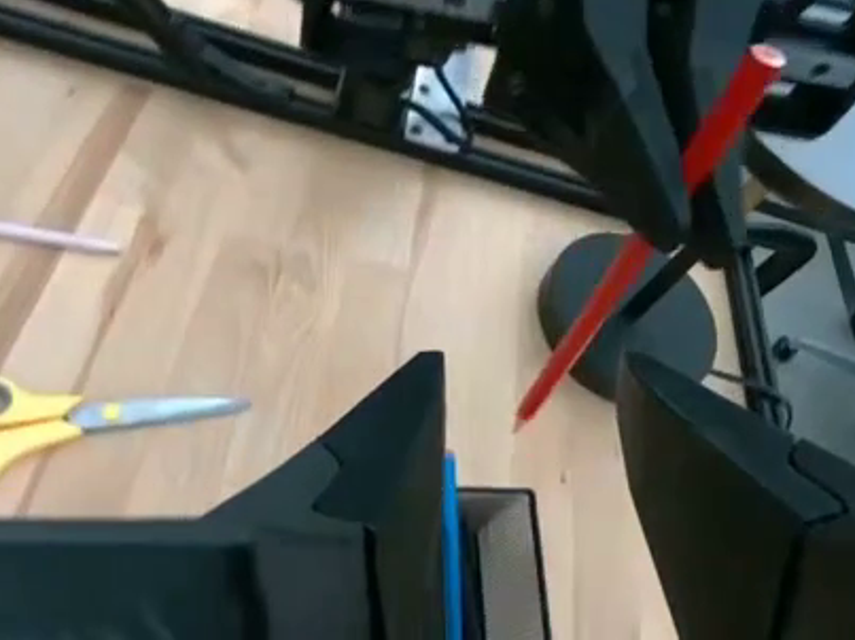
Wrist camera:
To line up the gripper with the red pen at (724, 119), which way, left or right, should the red pen at (724, 119) be moved in the camera's view?
left
To get the red pen at (724, 119) out of the picture by the shortest sideways route, do I slide it right or left?
right
Zoomed in at the top of this image and scrolling down, which of the red pen at (724, 119) or the blue pen at (455, 588) comes into view first?
the red pen
If this photo were converted to a disparity image with closer points shown lighter, which would be lighter, the red pen at (724, 119) or the blue pen at (455, 588)?
the red pen
